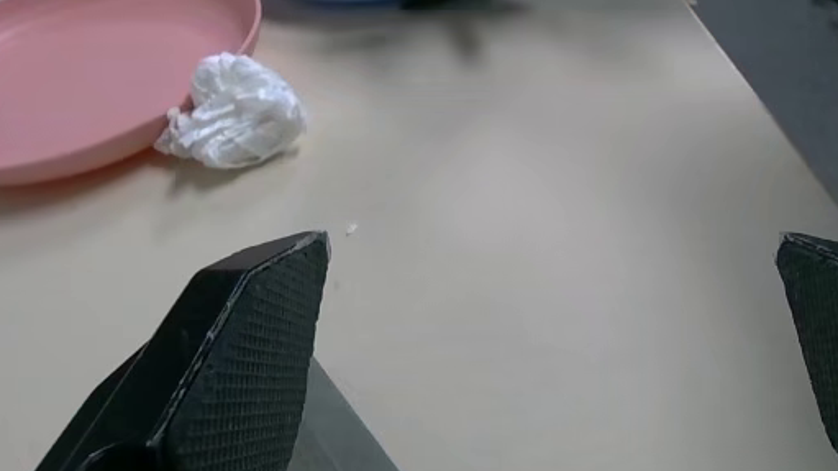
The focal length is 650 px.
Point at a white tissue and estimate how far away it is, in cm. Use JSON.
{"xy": [245, 118], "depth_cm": 29.2}
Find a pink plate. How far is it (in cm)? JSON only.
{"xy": [81, 61], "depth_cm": 37.3}
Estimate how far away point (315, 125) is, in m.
0.320
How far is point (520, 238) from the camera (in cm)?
25.3
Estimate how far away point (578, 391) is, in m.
0.206
